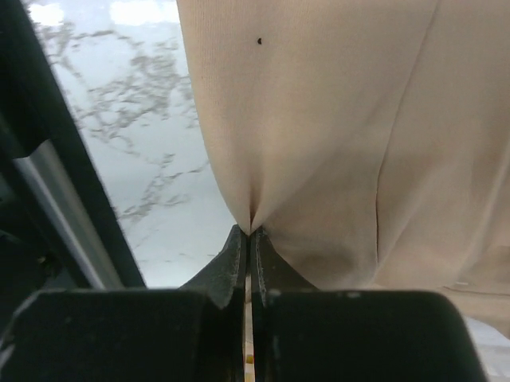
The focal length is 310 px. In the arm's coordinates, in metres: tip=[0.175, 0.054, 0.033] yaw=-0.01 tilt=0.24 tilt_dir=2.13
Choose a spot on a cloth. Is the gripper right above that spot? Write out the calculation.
Cloth: at (355, 115)
Going straight down, the gripper lands at: (256, 196)
Gap right in the picture ≈ 0.044 m
Gap up in the picture ≈ 0.049 m
Picture right, in the arm's axes = (cos(yaw), sin(yaw)) = (cos(-0.01), sin(-0.01)) = (1.000, -0.010)
Picture up, in the arm's axes = (-sin(yaw), cos(yaw)) = (0.010, 1.000)
Move = gap right × picture right + gap up × picture up = 0.044 × (1.000, -0.010) + 0.049 × (0.010, 1.000) = (0.044, 0.049) m
New position = tip + move = (0.175, 0.054) + (0.044, 0.049) = (0.219, 0.103) m
Distance to move = √(0.044² + 0.049²) = 0.066 m
Lined up (within 0.02 m)? 0.066 ≥ 0.02, so no
